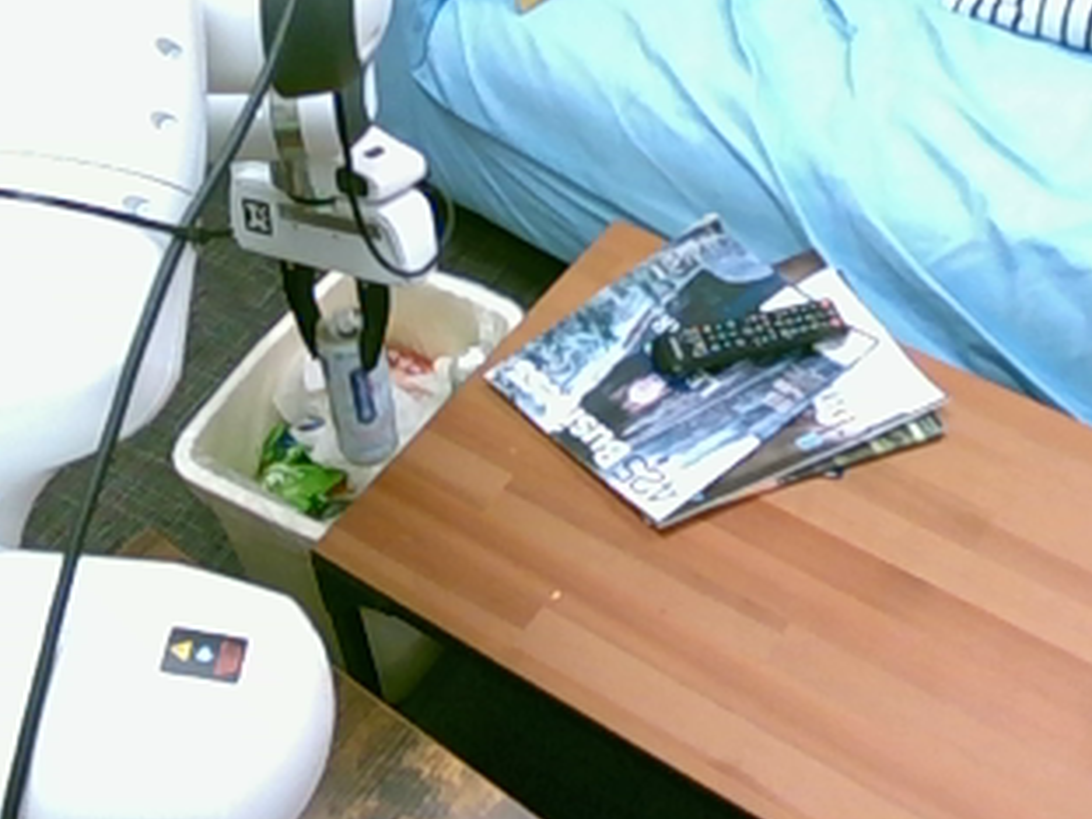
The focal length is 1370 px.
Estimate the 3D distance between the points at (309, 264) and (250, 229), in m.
0.060
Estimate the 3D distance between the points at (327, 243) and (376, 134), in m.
0.102
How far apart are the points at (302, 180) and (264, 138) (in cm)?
11.3
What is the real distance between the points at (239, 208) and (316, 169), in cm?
13.1
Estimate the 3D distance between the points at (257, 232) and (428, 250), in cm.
16.9
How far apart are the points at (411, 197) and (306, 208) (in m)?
0.102
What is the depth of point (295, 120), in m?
0.987
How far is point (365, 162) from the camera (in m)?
1.092
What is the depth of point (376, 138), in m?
1.126
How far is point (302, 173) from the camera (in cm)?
110.2
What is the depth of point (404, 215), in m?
1.103
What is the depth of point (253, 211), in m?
1.185
